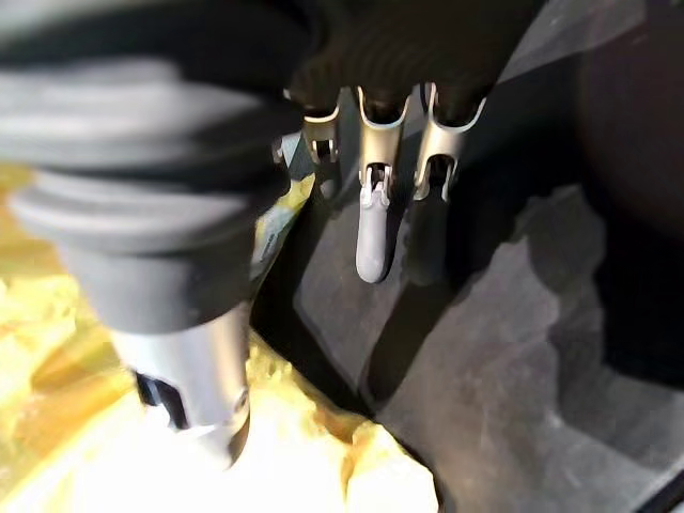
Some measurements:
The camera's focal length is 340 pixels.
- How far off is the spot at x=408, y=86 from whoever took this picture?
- About 8 cm.
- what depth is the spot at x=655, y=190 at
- About 10 cm.
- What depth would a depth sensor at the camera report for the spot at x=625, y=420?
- About 9 cm.
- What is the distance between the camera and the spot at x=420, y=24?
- About 6 cm.
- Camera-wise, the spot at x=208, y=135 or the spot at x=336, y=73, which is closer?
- The spot at x=208, y=135.
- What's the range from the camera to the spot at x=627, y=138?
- About 11 cm.
